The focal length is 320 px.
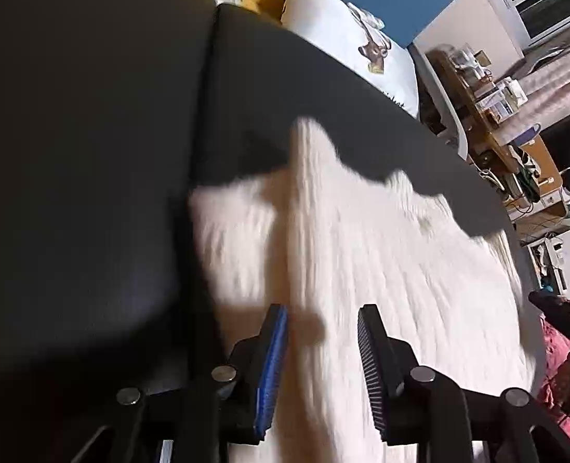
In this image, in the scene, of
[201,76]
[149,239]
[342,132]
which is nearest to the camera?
[149,239]

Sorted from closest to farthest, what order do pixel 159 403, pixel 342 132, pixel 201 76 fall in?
pixel 159 403 < pixel 201 76 < pixel 342 132

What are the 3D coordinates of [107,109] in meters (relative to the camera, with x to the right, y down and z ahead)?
(-0.112, -0.074, 0.166)

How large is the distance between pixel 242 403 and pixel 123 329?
0.289 ft

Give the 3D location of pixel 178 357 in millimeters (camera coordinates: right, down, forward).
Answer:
(-54, 62, 145)

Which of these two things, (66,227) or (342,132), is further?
(342,132)

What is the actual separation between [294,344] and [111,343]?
8.7 cm

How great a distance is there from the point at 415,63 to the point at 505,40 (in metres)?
0.788

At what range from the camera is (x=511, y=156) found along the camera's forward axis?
125.9 cm

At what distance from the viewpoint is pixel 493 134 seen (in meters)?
1.063

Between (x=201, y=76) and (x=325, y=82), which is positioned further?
(x=325, y=82)

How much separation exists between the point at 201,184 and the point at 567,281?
3.077 meters

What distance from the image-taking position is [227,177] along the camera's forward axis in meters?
0.203

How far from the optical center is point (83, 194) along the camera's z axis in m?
0.143

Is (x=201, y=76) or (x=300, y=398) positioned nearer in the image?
(x=300, y=398)

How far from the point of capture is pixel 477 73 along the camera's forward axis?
109.9 centimetres

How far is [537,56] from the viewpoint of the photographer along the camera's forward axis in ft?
3.661

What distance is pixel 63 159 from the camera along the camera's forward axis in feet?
0.459

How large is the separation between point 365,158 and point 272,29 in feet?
0.606

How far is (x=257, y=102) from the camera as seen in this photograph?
0.248 meters

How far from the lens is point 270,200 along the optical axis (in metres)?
0.182

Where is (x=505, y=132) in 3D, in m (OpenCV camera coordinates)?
(1.217, -0.560, 1.404)

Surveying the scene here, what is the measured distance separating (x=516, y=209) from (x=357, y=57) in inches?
74.53
